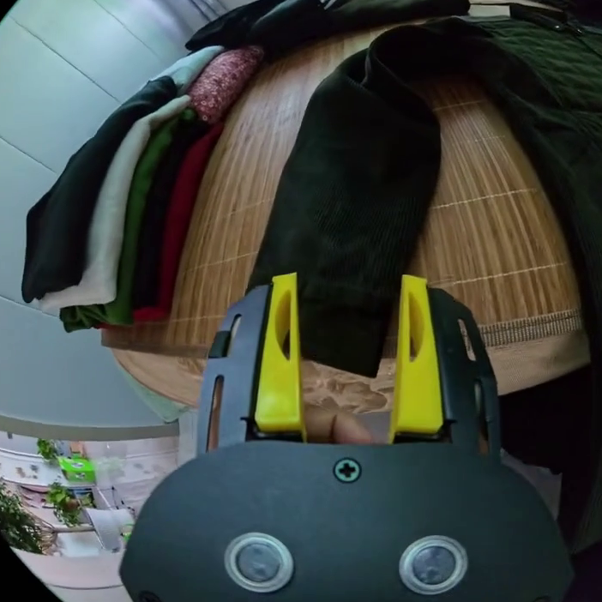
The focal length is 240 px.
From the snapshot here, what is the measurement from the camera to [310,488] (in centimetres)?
4.6

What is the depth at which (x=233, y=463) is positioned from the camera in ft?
0.173

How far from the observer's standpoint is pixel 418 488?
4.1 cm

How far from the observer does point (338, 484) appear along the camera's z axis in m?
0.046

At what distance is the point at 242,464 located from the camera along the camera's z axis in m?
0.052

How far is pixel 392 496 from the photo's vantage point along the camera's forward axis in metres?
0.041

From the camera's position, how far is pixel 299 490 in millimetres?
46
